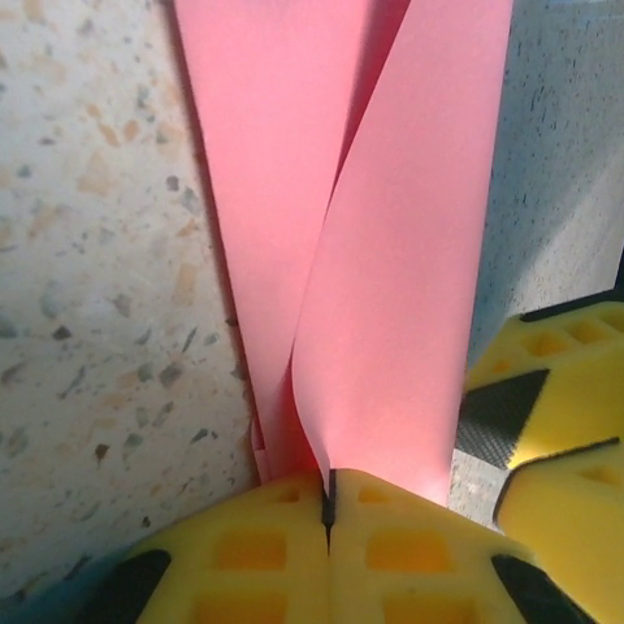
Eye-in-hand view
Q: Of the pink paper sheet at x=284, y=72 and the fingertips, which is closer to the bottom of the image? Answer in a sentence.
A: The fingertips are closer to the bottom edge than the pink paper sheet at x=284, y=72.
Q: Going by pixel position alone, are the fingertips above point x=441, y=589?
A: Yes.
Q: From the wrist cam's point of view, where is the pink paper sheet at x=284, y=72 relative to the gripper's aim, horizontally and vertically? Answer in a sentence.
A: Move 0.006 m to the left and 0.071 m up to align with the pink paper sheet at x=284, y=72.
